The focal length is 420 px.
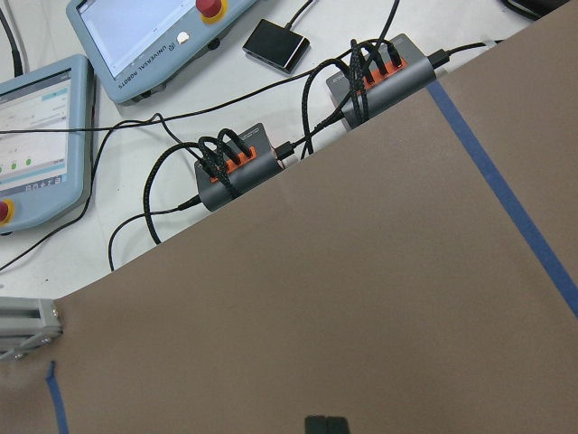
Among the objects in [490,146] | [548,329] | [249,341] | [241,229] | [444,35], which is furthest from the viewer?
[444,35]

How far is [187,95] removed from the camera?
52.9 cm

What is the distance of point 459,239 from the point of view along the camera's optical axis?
11.22 inches

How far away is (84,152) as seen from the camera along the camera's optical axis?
20.91 inches

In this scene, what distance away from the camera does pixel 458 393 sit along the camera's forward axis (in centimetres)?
26.4

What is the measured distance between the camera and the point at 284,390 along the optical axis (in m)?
0.302

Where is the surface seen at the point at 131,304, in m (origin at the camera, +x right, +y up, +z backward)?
(-0.138, -0.077, -0.362)

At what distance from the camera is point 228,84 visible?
51.1 cm

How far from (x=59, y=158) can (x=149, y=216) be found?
0.780 feet

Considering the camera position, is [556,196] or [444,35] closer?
[556,196]

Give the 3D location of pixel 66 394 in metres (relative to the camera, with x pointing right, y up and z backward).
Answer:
(-0.196, -0.157, -0.364)

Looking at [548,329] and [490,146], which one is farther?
[490,146]

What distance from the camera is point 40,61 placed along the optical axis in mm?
645

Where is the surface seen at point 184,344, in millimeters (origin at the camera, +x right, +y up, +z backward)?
(-85, -104, -337)

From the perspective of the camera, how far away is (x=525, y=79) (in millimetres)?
293

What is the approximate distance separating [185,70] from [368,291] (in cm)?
38.9

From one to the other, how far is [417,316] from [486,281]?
50 mm

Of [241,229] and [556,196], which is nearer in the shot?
[556,196]

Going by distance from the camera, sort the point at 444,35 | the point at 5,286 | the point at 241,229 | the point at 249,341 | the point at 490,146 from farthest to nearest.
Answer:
the point at 5,286, the point at 444,35, the point at 241,229, the point at 249,341, the point at 490,146

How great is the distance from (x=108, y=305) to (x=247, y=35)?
353 millimetres

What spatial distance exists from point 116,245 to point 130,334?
0.621 feet

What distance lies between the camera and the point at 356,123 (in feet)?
1.328

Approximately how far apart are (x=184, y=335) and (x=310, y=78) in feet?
0.810
